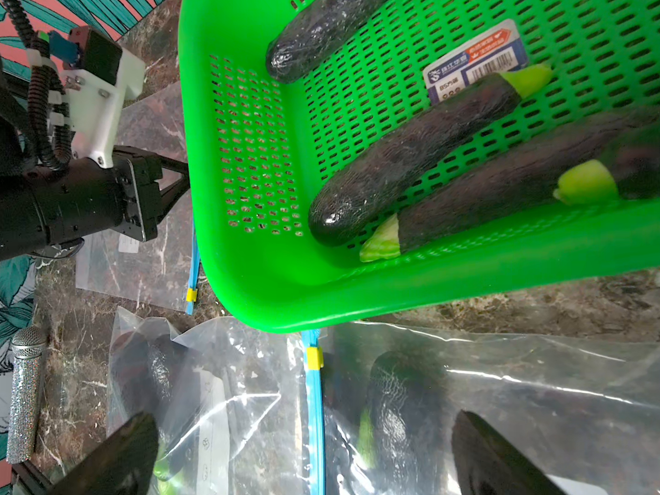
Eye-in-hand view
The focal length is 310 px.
What's the left-right separation from the fingertips to the green basket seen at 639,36? I need it in millimetres.
Right 172mm
Left of the end effector or right of it, where's the eggplant seen at 365,187?
Right
Along the direction of approach, how far does the green basket lie ahead of the tips? I need it in millimetres.
127mm
